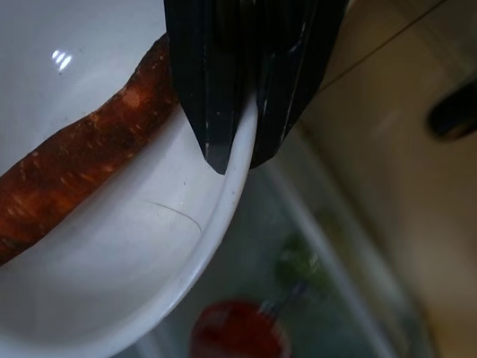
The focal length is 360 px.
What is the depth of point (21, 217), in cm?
12.7
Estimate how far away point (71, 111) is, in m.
0.159
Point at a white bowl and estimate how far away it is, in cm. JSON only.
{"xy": [71, 302], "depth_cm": 13.3}
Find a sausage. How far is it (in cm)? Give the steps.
Position in the image: (27, 202)
Edges: (47, 139), (92, 192)
Size in pixels = sqrt((92 - 47)^2 + (192 - 139)^2) = 70 px
True size ≈ 2.5 cm
Distance = focal length * true size / size in pixels = 360 * 2.5 / 70 = 12.9 cm
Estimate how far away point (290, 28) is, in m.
0.064
